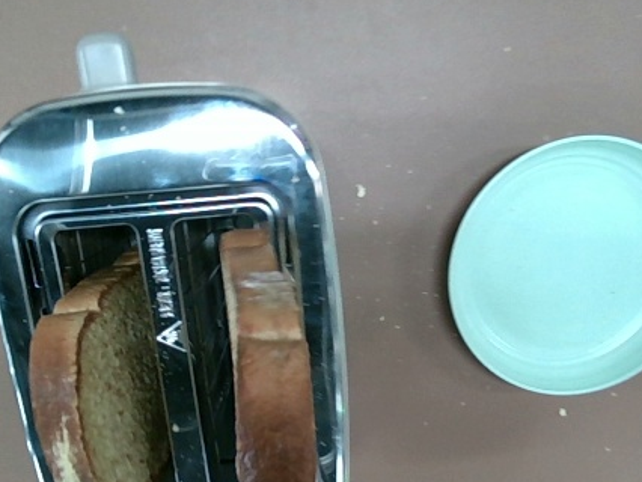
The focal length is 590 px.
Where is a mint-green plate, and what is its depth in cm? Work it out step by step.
Position in the image: (579, 267)
Edge pixels: (579, 137), (579, 392)
Span in the image = 392 - 137 = 255 px
Actual span ≈ 19.7 cm
Depth = focal length · actual span / span in the image = 590 · 19.7 / 255 = 45.6 cm
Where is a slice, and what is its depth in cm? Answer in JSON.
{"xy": [94, 372], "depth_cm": 24.0}
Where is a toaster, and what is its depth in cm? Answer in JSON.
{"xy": [110, 169], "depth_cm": 24.1}
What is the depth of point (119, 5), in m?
0.392
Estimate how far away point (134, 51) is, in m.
0.400
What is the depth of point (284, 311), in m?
0.156
